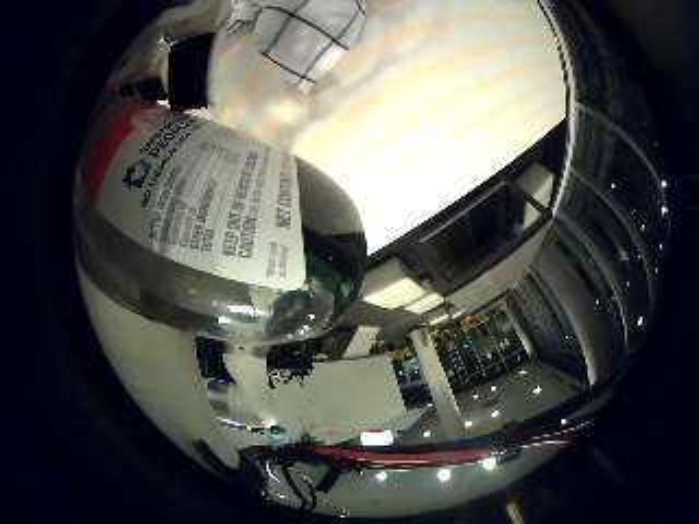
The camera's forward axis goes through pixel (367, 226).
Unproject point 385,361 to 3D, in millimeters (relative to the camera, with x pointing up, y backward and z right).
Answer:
(-3673, -3264, 358)

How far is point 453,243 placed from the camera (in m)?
1.740

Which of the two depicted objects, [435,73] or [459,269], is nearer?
[435,73]

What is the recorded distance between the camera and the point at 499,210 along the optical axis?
1.606 meters

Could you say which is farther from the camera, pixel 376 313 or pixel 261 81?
pixel 376 313

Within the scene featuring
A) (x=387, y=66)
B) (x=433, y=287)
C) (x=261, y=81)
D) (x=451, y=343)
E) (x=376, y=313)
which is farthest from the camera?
(x=451, y=343)

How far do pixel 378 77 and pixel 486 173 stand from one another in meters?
0.343

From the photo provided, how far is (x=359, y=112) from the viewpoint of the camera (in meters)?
0.223

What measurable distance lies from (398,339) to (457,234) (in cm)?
560.6

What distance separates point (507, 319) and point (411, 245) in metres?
5.999

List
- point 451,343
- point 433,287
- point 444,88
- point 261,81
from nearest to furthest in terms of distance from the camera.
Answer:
point 261,81 → point 444,88 → point 433,287 → point 451,343

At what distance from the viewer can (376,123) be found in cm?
24.0

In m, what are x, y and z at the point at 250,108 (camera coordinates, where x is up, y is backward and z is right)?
(0.155, -0.174, -0.175)

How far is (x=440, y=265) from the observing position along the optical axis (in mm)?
1992

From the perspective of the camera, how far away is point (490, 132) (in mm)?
291

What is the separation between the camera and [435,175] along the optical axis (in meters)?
0.331

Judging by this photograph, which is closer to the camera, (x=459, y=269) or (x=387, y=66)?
(x=387, y=66)

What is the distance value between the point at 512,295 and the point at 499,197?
4618mm

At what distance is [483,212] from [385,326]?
3.483m

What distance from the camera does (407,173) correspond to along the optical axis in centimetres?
31.2

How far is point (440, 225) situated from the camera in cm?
130.6

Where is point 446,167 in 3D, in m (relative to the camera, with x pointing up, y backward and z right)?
(0.103, -0.324, 0.160)

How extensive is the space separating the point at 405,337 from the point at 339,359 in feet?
11.980
